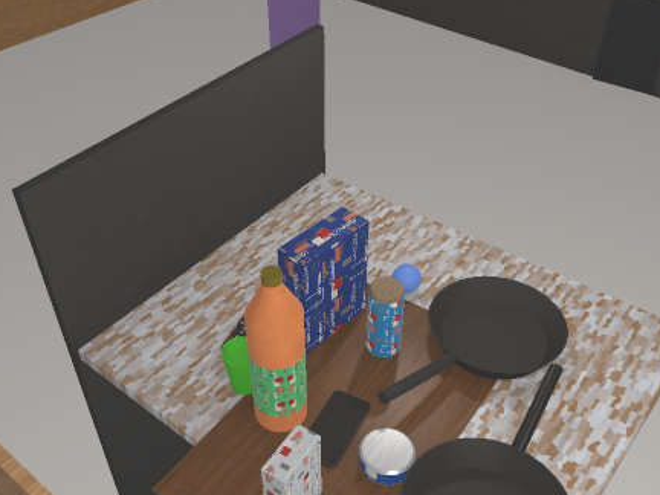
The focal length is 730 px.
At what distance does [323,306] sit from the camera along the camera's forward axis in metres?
1.275

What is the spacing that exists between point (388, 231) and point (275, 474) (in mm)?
770

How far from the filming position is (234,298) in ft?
4.662

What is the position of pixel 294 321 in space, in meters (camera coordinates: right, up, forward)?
(-0.052, -0.107, 1.038)

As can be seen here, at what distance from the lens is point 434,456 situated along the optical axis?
3.634 ft

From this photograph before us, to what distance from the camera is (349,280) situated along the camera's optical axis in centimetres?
130.1

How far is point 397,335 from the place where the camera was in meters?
1.273

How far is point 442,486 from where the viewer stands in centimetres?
110.2

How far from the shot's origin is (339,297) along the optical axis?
4.279 feet

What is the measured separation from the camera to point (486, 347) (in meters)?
1.318

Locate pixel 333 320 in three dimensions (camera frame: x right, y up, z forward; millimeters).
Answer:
(6, -133, 1325)

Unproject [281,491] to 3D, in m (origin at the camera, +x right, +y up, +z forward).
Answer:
(-0.062, -0.312, 0.919)

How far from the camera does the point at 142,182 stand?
4.204 ft
